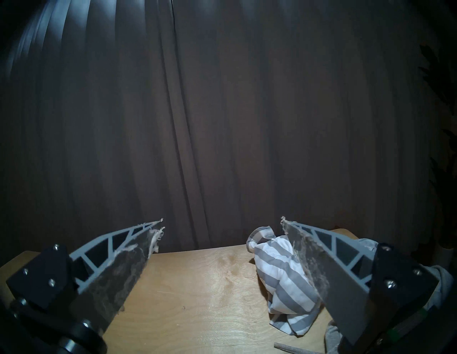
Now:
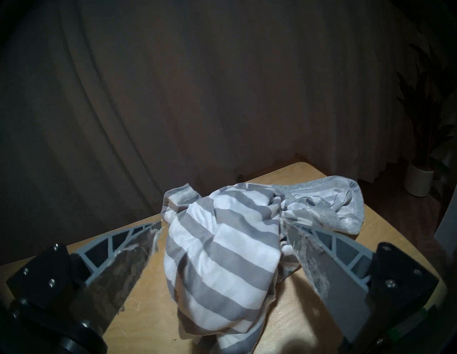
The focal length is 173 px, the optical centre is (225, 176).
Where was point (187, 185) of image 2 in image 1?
[269, 226]
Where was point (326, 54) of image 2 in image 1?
[369, 139]
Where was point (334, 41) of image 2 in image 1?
[377, 129]
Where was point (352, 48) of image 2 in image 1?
[393, 134]
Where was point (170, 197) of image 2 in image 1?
[260, 231]
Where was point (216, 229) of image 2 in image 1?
hidden
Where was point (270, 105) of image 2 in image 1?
[317, 177]
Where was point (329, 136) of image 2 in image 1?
[368, 211]
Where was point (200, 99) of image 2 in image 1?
[260, 165]
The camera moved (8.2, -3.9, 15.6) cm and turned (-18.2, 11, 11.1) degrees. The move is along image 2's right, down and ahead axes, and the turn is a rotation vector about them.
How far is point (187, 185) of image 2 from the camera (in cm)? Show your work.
Match in image 1: (269, 226)
Lens distortion: small
Corrected for the turn = (269, 226) rotated by (18.2, -11, -11.1) degrees = (237, 164)
Disparity in x = 237 - 187 = 50 px
Pixels from centre = 237 - 225 = 12 px
Depth = (focal length · move right - pixels from centre · move ahead) / disparity = (173 · 8.2 - 12 · 15.6) / 50 = (1418.6 - 187.2) / 50 = 1231.4 / 50 = 24.6 cm
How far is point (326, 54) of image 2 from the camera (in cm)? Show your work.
Match in image 1: (369, 139)
Lens distortion: too large to triangulate
Depth by eye ≈ 73.6 cm
